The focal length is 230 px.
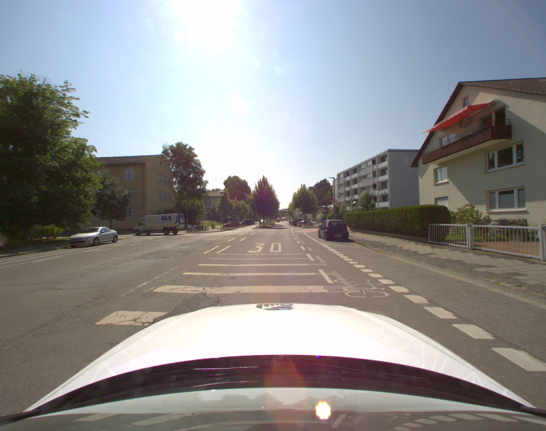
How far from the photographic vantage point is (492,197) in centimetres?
1628

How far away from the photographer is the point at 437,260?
25.9 ft

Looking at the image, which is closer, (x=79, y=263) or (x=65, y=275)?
(x=65, y=275)

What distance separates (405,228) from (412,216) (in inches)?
43.7

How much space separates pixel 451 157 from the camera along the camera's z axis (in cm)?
1947

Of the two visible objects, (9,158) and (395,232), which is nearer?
(395,232)

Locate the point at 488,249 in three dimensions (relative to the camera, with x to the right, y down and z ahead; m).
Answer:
(8.16, 1.29, 8.64)

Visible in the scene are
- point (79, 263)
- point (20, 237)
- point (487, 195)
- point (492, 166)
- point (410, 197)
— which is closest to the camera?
point (79, 263)

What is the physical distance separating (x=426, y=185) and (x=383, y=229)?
1068 cm

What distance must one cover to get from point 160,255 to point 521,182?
21.1m

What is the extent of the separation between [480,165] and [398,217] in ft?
29.8

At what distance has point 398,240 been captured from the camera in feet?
43.9

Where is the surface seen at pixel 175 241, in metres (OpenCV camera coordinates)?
(-7.77, 2.02, 17.94)

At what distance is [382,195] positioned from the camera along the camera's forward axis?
4820cm

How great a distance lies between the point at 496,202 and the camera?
52.5 ft

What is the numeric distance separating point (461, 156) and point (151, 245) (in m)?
24.7

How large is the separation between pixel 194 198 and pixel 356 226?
42495 mm

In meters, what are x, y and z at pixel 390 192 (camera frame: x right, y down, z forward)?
(22.68, -4.33, 44.15)

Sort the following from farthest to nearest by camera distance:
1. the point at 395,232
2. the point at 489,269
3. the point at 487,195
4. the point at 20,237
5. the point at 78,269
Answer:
1. the point at 20,237
2. the point at 487,195
3. the point at 395,232
4. the point at 78,269
5. the point at 489,269

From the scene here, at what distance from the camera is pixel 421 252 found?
956cm

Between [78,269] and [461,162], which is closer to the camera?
[78,269]

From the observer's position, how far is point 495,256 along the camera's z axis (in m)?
7.72

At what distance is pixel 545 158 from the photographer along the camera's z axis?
1281cm
